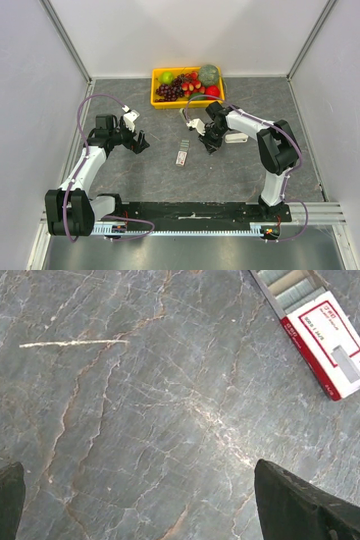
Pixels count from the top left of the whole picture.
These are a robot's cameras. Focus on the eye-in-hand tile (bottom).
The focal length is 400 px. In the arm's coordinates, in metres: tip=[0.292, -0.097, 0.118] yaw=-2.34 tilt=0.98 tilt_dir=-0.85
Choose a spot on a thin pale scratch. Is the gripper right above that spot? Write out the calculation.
Thin pale scratch: at (68, 343)
Where the gripper would land: (120, 470)
Gap right in the picture ~ -0.034 m
Gap up in the picture ~ 0.083 m
Picture right, in the arm's axes = (cos(yaw), sin(yaw)) = (cos(-2.34), sin(-2.34)) = (-0.696, -0.718)
Picture up, in the arm's axes = (-sin(yaw), cos(yaw)) = (0.718, -0.696)
Move = gap right * picture right + gap up * picture up = -0.034 * (-0.696, -0.718) + 0.083 * (0.718, -0.696) = (0.083, -0.033) m
Goal = tip + move = (0.292, -0.097) + (0.083, -0.033) = (0.375, -0.130) m
Distance to move = sqrt(0.083**2 + (-0.033)**2) = 0.089 m
Lined up (within 0.02 m)? 0.089 >= 0.02, so no
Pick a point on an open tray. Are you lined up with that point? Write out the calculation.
Open tray: at (308, 329)
Where the gripper would land: (120, 470)
Gap right in the picture ~ 0.127 m
Gap up in the picture ~ 0.095 m
Picture right, in the arm's axes = (cos(yaw), sin(yaw)) = (cos(-2.34), sin(-2.34)) = (-0.696, -0.718)
Picture up, in the arm's axes = (-sin(yaw), cos(yaw)) = (0.718, -0.696)
Move = gap right * picture right + gap up * picture up = 0.127 * (-0.696, -0.718) + 0.095 * (0.718, -0.696) = (-0.020, -0.157) m
Goal = tip + move = (0.292, -0.097) + (-0.020, -0.157) = (0.272, -0.254) m
Distance to move = sqrt((-0.020)**2 + (-0.157)**2) = 0.158 m
Lined up (within 0.02 m)? 0.158 >= 0.02, so no
